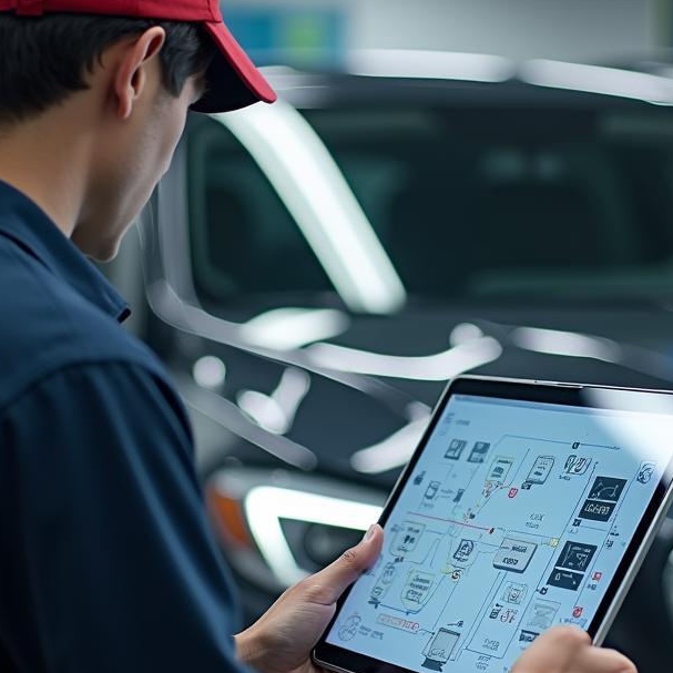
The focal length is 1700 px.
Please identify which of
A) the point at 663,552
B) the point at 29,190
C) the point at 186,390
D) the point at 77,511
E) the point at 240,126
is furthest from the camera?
the point at 240,126

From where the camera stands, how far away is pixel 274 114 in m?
3.67

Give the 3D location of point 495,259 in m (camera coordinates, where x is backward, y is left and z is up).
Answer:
(-3.66, -0.34, 0.16)

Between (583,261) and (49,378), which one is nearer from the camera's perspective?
(49,378)

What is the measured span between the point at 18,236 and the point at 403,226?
8.20 ft

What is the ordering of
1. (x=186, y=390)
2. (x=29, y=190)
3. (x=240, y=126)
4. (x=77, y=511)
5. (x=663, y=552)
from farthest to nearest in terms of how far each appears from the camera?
(x=240, y=126) > (x=186, y=390) > (x=663, y=552) > (x=29, y=190) > (x=77, y=511)

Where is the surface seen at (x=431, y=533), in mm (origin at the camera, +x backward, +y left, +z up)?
(-1515, -85, -177)

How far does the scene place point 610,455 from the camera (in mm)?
1458

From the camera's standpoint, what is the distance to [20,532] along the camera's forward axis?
1012mm

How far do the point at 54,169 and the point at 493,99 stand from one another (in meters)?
2.86

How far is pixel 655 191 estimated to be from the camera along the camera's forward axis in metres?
4.22

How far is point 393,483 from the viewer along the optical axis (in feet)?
8.12

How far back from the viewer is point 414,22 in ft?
42.4

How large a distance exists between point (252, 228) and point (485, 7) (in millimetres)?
9940

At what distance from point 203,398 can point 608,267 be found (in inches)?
48.6

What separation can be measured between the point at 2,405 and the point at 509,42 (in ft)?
41.1

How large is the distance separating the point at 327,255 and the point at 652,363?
0.91 m

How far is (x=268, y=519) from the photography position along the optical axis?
2.60m

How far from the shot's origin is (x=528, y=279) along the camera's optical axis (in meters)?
3.60

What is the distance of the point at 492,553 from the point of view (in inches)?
57.2

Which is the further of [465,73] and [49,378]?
[465,73]

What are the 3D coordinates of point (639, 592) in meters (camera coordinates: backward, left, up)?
(-2.30, -0.41, -0.35)

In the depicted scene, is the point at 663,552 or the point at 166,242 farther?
the point at 166,242
